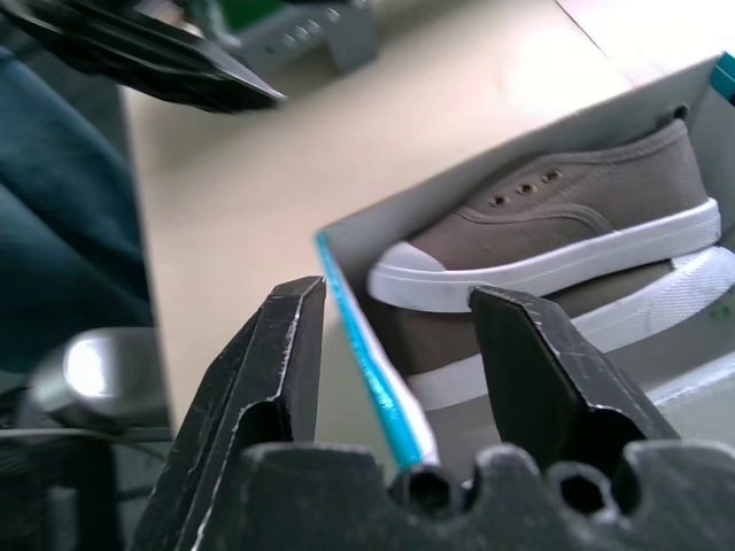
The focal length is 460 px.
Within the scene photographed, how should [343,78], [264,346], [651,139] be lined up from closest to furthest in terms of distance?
[264,346] < [651,139] < [343,78]

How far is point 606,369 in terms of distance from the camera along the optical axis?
0.065 m

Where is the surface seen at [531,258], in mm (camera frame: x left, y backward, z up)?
(-74, -200, 8)

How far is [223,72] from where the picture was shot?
0.183 m

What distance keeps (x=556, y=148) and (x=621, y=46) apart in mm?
167

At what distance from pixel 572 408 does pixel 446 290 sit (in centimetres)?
14.3

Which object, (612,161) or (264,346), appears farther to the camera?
(612,161)

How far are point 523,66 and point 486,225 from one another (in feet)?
0.591

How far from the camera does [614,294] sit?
0.670 feet

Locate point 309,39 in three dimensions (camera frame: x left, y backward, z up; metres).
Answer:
(0.039, -0.330, 0.174)

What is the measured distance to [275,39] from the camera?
1.051 ft

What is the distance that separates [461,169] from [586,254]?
0.067 metres

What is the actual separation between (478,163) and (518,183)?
0.068ft

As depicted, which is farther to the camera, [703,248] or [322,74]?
[322,74]

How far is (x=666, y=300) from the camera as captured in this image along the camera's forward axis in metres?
0.201

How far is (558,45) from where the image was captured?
32.3 cm

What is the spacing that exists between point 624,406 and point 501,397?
0.102 ft

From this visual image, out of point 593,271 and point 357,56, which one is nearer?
point 593,271

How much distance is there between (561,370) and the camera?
66mm

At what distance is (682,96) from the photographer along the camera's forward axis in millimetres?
205

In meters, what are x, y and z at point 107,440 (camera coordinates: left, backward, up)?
(0.223, -0.391, -0.143)

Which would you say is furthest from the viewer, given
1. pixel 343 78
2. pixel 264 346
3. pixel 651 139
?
pixel 343 78

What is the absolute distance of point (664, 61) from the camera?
0.977 ft
